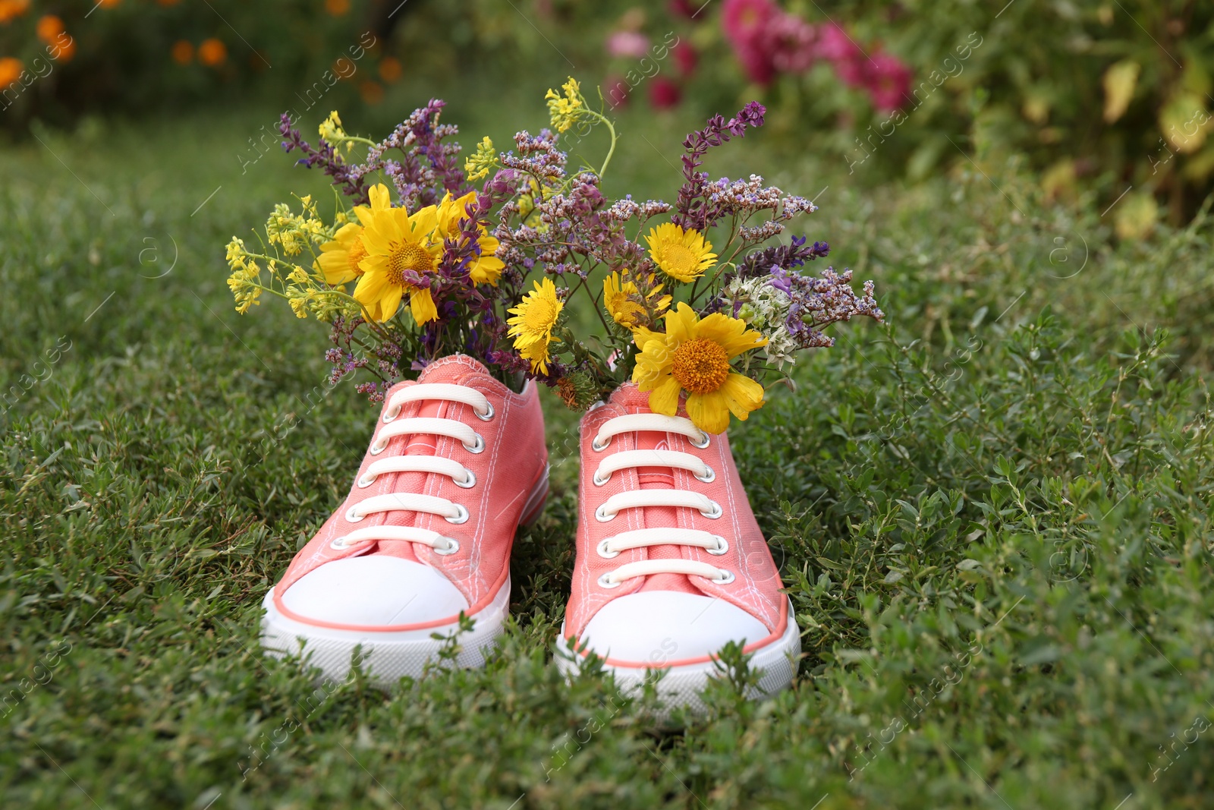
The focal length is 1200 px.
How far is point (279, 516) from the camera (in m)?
0.589
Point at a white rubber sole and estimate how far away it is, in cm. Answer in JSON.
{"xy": [380, 646], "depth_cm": 45.8}
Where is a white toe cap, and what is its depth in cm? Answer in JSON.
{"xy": [667, 627], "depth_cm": 45.7}
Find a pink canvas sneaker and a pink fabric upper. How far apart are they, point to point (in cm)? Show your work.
Pink canvas sneaker: pixel (419, 531), depth: about 49.2 cm
Pink fabric upper: pixel (481, 500), depth: about 52.0 cm
Offset across the image: about 2.5 cm
Depth offset = 52.0 - 49.2 = 2.8 cm
Total distance = sqrt(offset across the image^2 + depth offset^2) = sqrt(2.5^2 + 2.8^2) = 3.8 cm
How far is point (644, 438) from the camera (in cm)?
52.4
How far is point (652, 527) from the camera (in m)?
0.502
